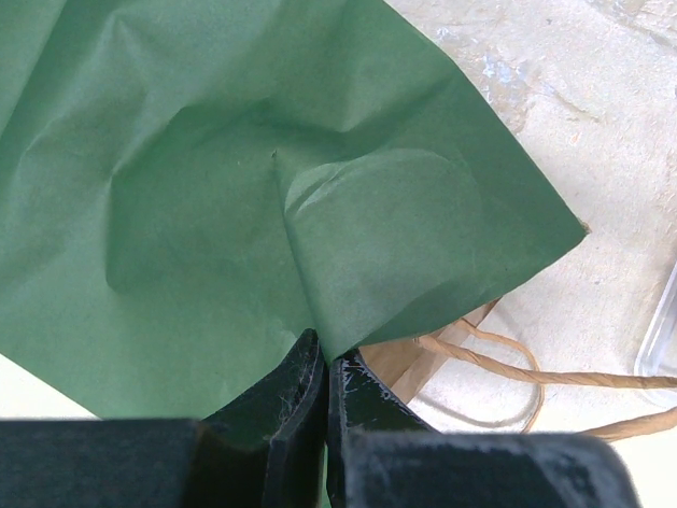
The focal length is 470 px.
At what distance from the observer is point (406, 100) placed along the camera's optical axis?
16.8cm

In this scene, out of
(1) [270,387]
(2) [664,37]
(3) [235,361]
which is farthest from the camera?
(2) [664,37]

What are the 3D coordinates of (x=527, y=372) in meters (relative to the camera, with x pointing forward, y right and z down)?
(0.306, 0.128, 0.080)

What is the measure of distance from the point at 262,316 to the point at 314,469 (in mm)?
77

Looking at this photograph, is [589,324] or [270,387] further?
[589,324]

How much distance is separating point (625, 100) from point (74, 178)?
12.00 inches

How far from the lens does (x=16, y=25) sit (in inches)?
7.21

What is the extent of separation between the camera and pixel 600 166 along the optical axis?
0.29 metres

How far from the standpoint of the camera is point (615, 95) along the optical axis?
0.922 ft

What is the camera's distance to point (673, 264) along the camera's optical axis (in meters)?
0.29

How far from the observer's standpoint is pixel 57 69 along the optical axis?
0.18 meters

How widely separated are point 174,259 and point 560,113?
24.5 cm

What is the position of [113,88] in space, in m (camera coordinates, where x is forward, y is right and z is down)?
(0.180, -0.086, -0.063)

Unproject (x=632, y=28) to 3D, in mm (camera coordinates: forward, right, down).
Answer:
(276, 179, -137)

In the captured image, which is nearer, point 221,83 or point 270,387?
point 270,387

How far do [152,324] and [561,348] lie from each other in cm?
25.5

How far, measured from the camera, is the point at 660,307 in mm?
293

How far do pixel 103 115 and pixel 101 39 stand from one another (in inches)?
1.11

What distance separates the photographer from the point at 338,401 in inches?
3.49

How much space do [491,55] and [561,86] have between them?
1.88 inches

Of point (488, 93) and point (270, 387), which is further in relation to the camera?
point (488, 93)

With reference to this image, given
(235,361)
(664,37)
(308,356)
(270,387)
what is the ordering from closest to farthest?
(270,387), (308,356), (235,361), (664,37)

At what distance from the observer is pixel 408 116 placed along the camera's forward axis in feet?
0.55
